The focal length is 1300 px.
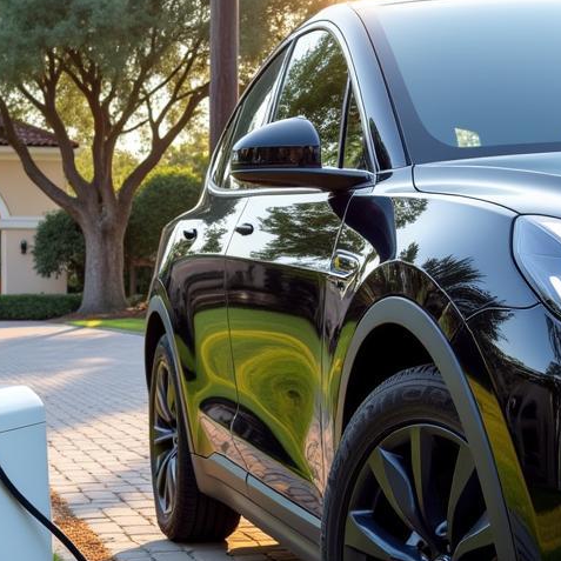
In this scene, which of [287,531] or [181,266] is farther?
[181,266]

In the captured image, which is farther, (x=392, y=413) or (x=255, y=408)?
(x=255, y=408)

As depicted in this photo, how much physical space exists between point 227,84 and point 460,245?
887 cm

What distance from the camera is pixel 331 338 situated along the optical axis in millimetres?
3491

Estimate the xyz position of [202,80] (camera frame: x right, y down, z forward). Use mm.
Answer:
(-1922, -4879, 32397)

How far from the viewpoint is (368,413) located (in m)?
3.11

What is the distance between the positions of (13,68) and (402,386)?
27.5m

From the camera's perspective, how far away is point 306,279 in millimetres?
3755

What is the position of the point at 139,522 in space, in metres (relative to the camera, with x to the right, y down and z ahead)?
(-0.69, 1.19, 6.27)

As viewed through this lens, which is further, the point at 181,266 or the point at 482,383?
the point at 181,266

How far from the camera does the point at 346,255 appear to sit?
3.47 m

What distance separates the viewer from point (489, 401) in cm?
257

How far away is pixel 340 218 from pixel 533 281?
111 cm

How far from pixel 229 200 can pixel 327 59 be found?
0.83 metres

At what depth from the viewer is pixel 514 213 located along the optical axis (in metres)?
2.72

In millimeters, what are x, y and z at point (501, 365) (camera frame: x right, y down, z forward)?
(426, 165, 2549)

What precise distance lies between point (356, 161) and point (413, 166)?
0.39 metres

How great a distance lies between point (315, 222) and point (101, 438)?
5.96m

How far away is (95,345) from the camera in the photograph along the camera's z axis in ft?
68.3

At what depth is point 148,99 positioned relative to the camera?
32.2m

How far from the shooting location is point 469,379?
2.65 meters

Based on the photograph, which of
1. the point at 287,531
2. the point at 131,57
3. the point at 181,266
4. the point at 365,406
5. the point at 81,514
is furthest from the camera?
the point at 131,57

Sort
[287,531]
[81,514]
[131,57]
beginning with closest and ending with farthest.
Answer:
[287,531] → [81,514] → [131,57]
